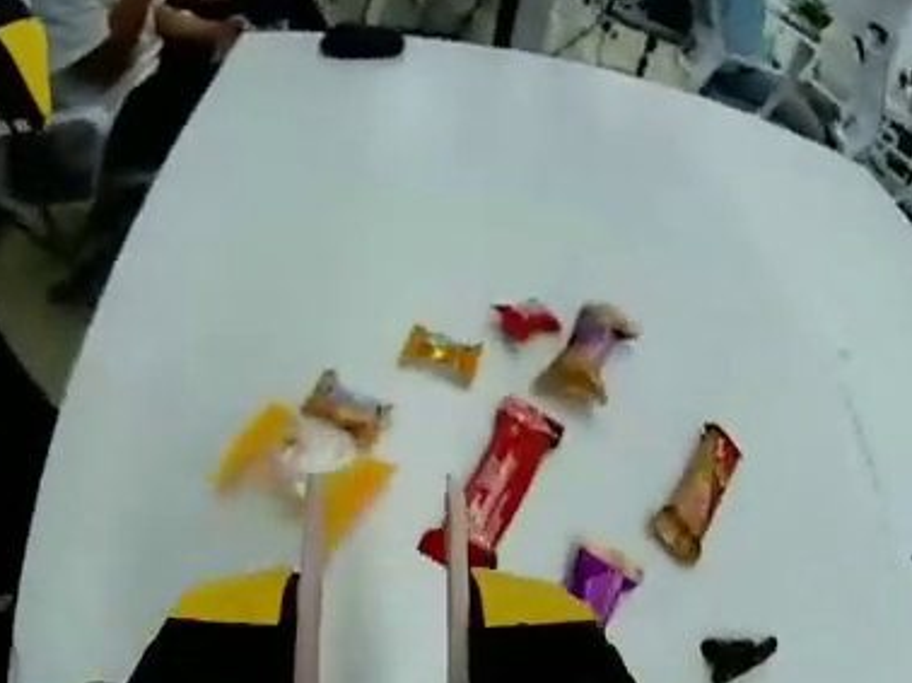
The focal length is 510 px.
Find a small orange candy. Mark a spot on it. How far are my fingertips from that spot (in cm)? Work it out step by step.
Where the fingertips would meet: at (425, 546), depth ~ 12.8 cm
Small orange candy: at (442, 353), depth ~ 28.0 cm
Ahead = object depth - fingertip depth = 28.0 - 12.8 = 15.2 cm
Right of the fingertips ~ 2.1 cm
Down from the fingertips ~ -4.7 cm
Total distance = sqrt(ahead**2 + right**2 + down**2) = sqrt(15.2**2 + 2.1**2 + (-4.7)**2) = 16.0 cm
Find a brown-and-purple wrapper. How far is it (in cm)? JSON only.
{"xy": [587, 353], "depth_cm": 27.1}
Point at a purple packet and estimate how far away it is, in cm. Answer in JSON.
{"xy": [599, 575], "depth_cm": 20.3}
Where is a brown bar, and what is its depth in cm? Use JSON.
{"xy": [696, 488], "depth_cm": 23.3}
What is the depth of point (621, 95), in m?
0.555
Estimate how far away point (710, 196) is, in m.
0.433
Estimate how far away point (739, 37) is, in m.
1.253
